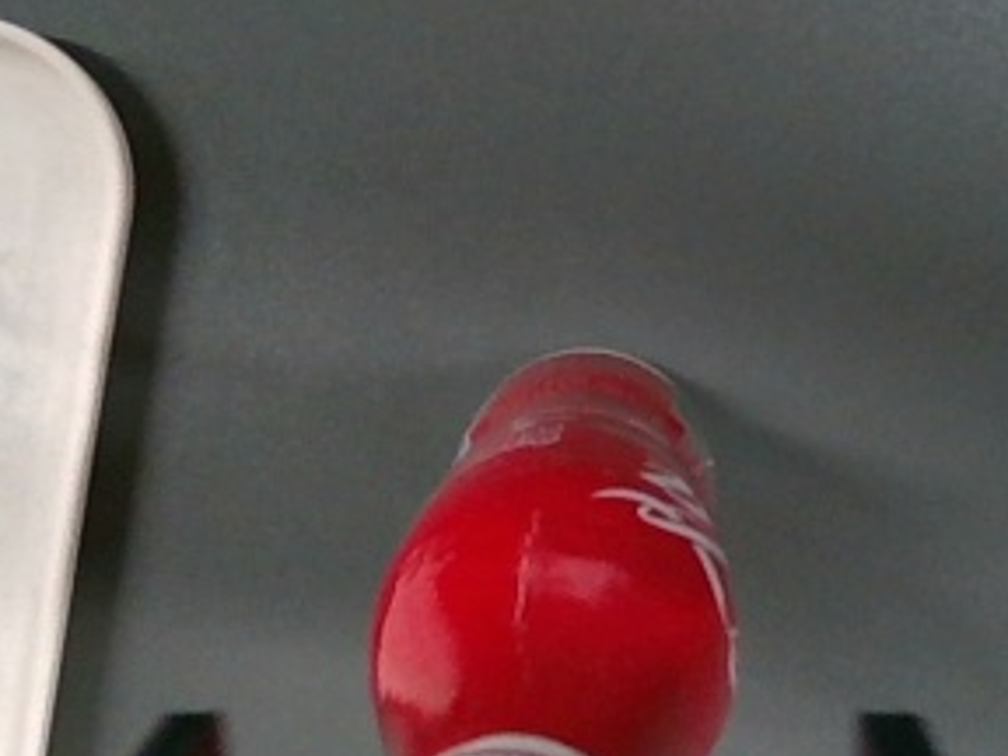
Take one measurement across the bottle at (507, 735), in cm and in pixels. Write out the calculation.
True size ≈ 4.1 cm
Edge pixels: (379, 725), (707, 752)
Size in pixels = √((707 - 379)² + (752 - 725)²) = 329 px
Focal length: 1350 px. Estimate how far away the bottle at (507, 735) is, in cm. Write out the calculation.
Distance = focal length × true size / size in pixels = 1350 × 4.1 / 329 = 16.8 cm
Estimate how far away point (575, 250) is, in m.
0.291
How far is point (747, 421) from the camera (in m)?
0.295
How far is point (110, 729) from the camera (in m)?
0.305
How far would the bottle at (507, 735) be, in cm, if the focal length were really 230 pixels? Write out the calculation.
Distance = focal length × true size / size in pixels = 230 × 4.1 / 329 = 2.9 cm
